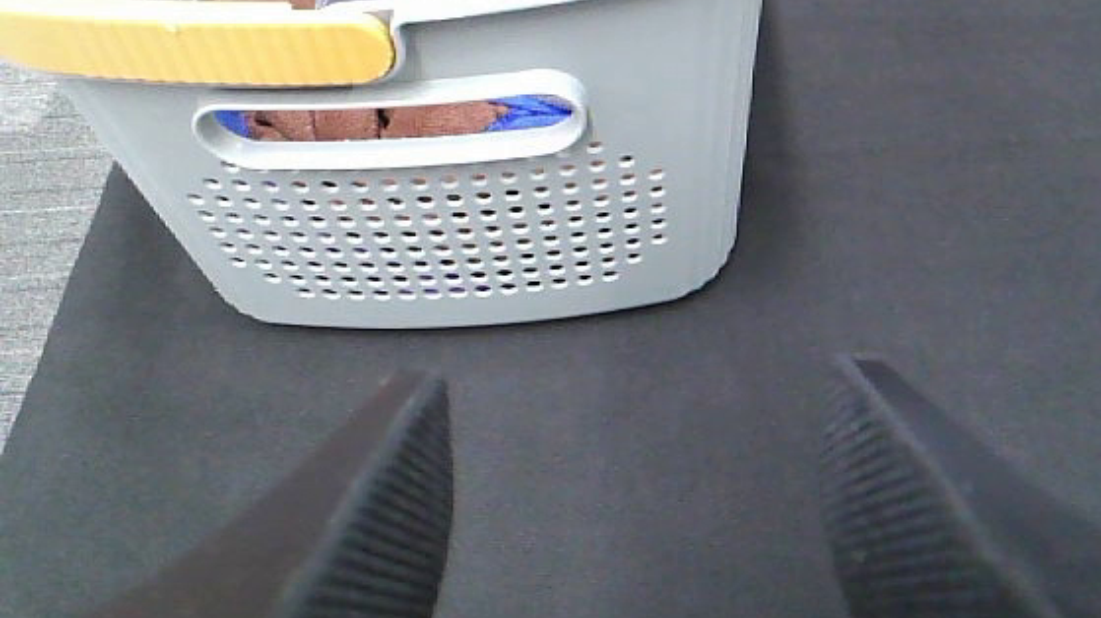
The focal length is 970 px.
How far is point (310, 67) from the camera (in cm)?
27.0
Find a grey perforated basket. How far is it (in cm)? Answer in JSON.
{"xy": [493, 241], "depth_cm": 35.6}
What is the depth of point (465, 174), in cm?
32.3
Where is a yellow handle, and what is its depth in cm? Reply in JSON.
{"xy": [197, 46], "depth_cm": 26.7}
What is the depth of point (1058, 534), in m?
0.08
